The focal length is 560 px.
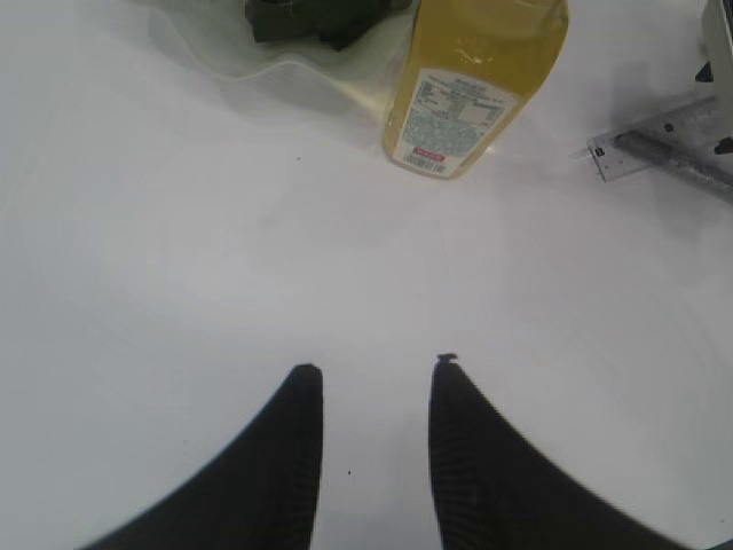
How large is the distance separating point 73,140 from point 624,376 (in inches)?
14.00

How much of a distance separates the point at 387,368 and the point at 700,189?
233mm

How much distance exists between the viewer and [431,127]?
0.279 meters

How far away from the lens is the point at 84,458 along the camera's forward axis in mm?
307

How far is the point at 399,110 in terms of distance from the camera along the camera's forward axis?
28.7 cm

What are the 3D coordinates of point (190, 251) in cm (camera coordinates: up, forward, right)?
(0.3, 32.8, -10.2)

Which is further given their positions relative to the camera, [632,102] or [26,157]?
[632,102]

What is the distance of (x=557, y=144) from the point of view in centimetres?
36.1

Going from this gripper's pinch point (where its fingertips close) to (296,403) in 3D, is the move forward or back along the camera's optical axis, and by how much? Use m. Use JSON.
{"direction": "back", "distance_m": 0.022}

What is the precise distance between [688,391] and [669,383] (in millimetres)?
13

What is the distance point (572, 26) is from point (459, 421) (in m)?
0.354

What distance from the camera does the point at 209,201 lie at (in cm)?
33.3

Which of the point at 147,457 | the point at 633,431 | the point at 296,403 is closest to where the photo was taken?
the point at 296,403

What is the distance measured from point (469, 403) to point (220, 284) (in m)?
0.251

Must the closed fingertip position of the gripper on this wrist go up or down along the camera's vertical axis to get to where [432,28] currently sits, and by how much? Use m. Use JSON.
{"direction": "up", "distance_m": 0.120}

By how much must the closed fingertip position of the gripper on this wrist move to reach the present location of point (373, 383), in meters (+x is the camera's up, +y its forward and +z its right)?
(-0.042, 0.207, 0.002)

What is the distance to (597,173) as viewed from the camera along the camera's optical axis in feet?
1.183

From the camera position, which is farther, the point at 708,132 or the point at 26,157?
the point at 708,132

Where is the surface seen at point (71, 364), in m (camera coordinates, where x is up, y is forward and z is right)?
(-0.060, 0.313, -0.163)

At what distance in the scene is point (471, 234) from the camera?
1.138 ft

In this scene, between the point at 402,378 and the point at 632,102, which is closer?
the point at 402,378

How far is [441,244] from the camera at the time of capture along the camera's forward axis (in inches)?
13.54

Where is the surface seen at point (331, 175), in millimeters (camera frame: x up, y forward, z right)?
(49, 343, -22)

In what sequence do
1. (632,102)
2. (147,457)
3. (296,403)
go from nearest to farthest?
(296,403)
(147,457)
(632,102)

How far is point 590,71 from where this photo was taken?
0.370m

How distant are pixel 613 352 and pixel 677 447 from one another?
0.067m

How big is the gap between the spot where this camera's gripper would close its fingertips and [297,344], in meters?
0.211
